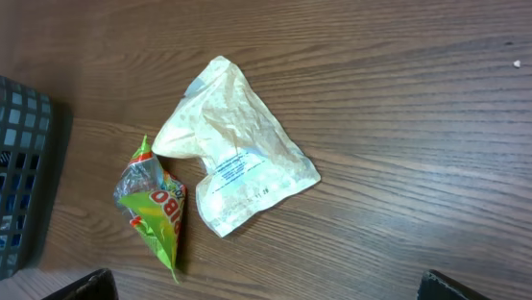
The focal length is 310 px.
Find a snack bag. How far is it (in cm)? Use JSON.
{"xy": [149, 192], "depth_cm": 39.0}
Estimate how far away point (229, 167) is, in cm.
33.7
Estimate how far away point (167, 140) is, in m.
0.395
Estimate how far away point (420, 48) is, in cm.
30.0
